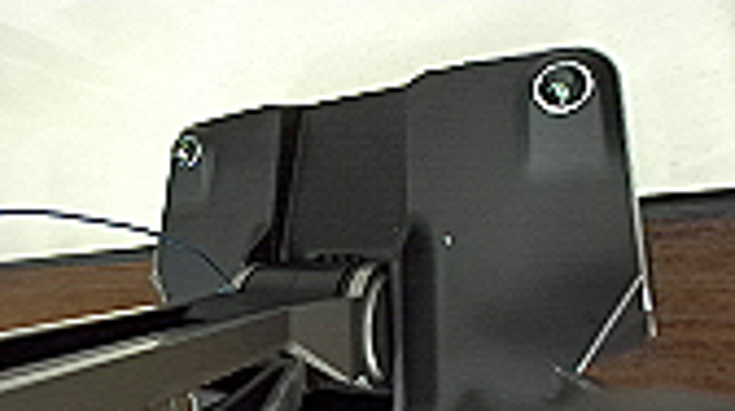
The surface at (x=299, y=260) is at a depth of 54.7 centimeters.
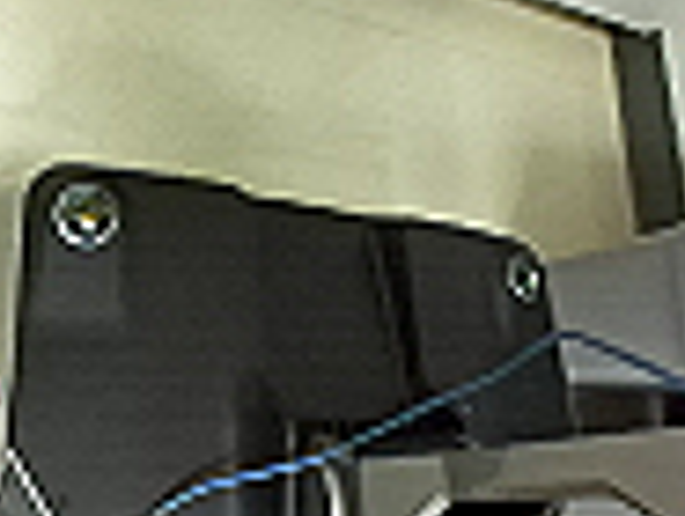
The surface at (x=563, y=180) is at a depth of 145.0 centimeters.
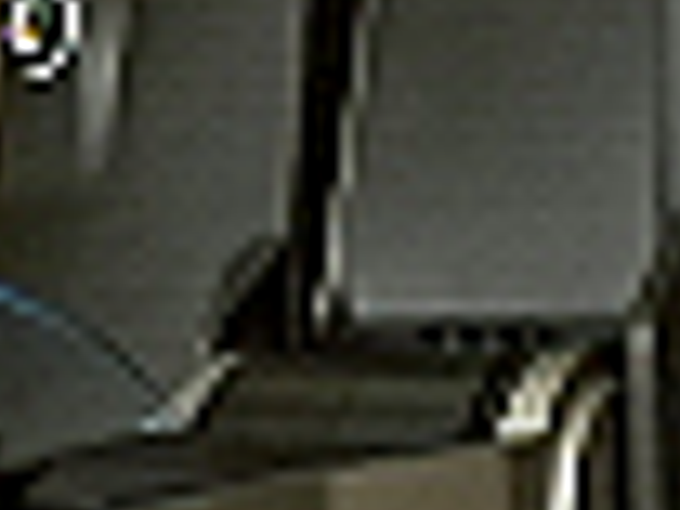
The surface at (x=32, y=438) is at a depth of 65.9 centimeters.
